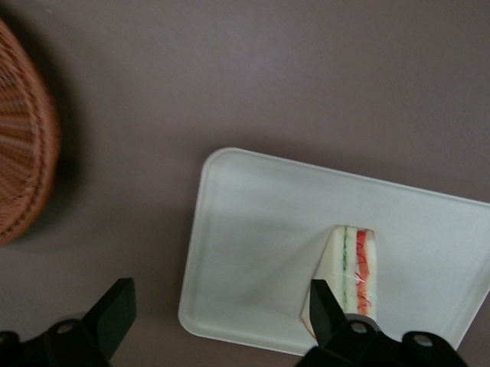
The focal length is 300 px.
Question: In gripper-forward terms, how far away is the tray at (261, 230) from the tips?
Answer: Looks like 7.7 inches.

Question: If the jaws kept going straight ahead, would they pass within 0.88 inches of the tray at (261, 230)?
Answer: No

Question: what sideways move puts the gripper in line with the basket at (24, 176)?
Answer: 9.5 inches left, approximately.

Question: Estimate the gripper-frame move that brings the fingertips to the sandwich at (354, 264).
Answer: Shift 5.3 inches right, 2.4 inches down and 6.3 inches forward.

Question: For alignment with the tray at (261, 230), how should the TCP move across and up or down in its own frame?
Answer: The sideways and vertical offset from the gripper's axis to the tray at (261, 230) is 1.2 inches right and 1.3 inches down.

